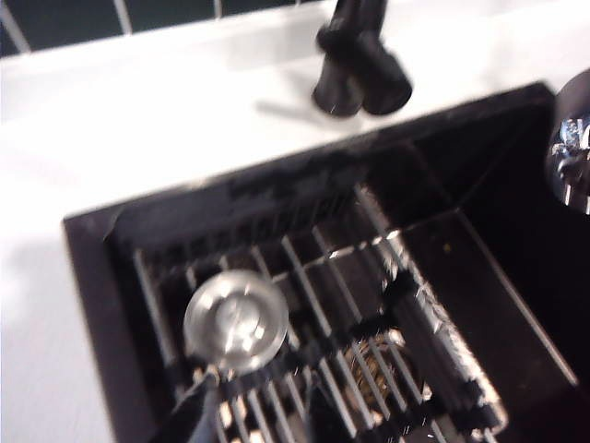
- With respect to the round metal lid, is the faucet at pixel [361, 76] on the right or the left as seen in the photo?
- Right
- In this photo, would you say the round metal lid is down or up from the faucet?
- Down
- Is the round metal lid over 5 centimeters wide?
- Yes
